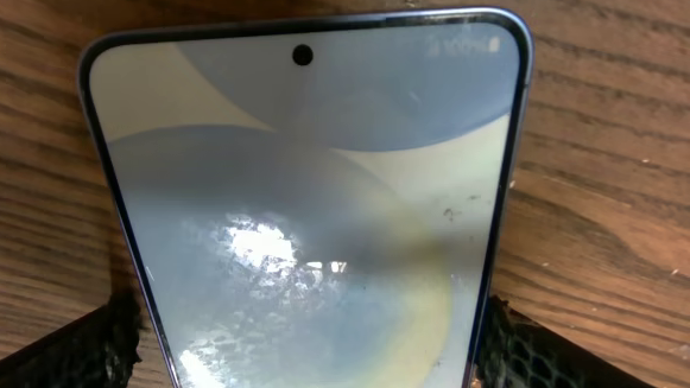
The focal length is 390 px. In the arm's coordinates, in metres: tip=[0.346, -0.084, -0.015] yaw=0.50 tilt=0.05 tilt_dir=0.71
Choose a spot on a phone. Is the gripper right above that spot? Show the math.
Phone: at (305, 138)
Going straight down, the gripper lands at: (306, 321)
Offset right in the picture ≈ 0.000 m
Offset up in the picture ≈ 0.048 m
Picture right, in the arm's axes = (cos(yaw), sin(yaw)) = (cos(0.50), sin(0.50)) = (0.878, 0.479)
Picture up, in the arm's axes = (-sin(yaw), cos(yaw)) = (-0.479, 0.878)
Move = offset right × picture right + offset up × picture up = 0.000 × (0.878, 0.479) + 0.048 × (-0.479, 0.878) = (-0.023, 0.042) m
Target = tip + move = (0.346, -0.084) + (-0.023, 0.042) = (0.323, -0.042) m
Length of the move = √((-0.023)² + 0.042²) = 0.048 m
Lined up (within 0.02 m)? 0.048 ≥ 0.02, so no
